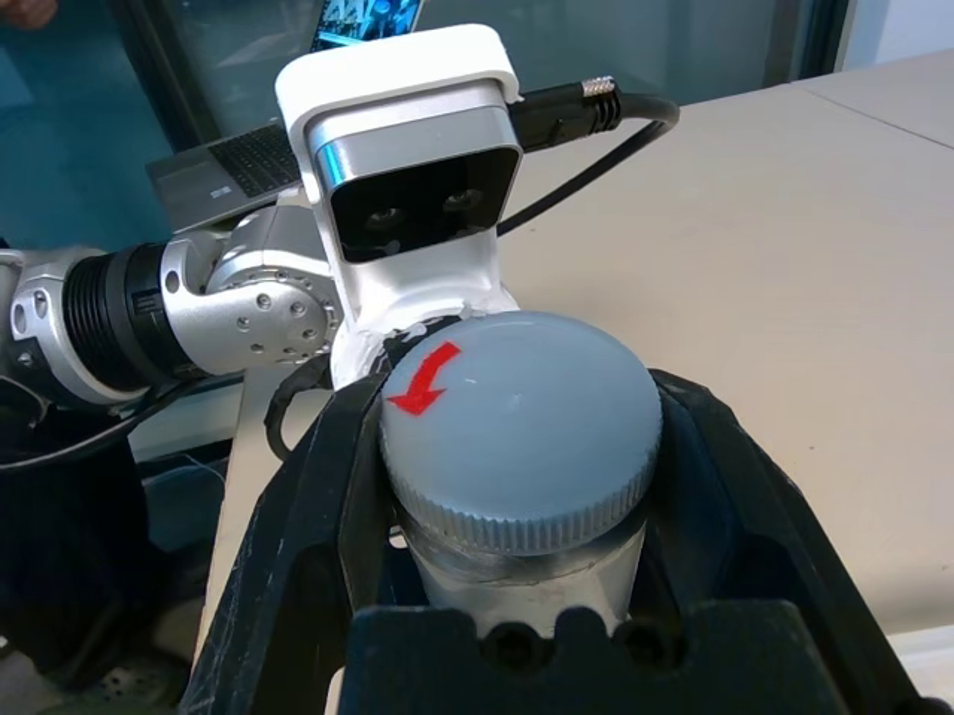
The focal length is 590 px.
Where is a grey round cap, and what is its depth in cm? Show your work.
Location: (522, 417)
Edge pixels: (382, 433), (659, 433)
Size in pixels = 659 - 382 = 277 px
Physical size: about 4.8 cm
Depth = focal length * physical size / size in pixels = 590 * 4.8 / 277 = 10.2 cm
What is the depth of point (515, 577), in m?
0.098
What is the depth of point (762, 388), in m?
0.337
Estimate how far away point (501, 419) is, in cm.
10.1
